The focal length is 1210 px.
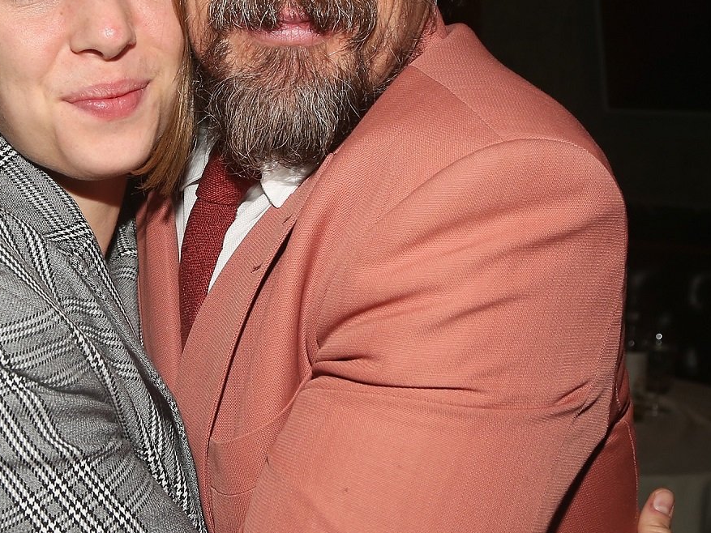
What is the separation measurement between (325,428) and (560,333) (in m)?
0.23

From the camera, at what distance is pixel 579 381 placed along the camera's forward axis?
116cm

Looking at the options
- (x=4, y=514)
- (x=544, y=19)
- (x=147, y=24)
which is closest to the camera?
(x=4, y=514)

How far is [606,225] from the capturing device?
1.18 meters

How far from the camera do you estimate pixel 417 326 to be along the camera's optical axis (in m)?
1.09

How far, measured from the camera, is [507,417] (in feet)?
3.58

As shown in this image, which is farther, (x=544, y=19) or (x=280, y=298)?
(x=544, y=19)

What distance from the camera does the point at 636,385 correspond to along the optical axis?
12.8 feet

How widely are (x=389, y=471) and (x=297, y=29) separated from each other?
0.59 metres

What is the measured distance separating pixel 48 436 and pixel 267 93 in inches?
19.6

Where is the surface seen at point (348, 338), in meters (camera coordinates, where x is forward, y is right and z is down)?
(1.13, -0.01, 0.07)

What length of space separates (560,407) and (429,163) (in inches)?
10.1

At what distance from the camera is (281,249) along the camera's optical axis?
133 cm

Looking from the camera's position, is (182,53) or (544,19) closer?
(182,53)

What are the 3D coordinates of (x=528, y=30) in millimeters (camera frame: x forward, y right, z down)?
(6824, 958, -1317)

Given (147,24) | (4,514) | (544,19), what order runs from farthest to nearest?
(544,19), (147,24), (4,514)

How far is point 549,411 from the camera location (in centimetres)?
112

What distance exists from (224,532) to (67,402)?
0.85 feet

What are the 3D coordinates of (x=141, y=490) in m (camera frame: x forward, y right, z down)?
(1.17, -0.21, 0.22)

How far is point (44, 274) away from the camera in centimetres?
126

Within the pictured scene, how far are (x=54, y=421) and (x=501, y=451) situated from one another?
1.36 feet

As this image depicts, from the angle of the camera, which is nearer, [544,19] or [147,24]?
[147,24]

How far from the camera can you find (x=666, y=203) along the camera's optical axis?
6445 millimetres
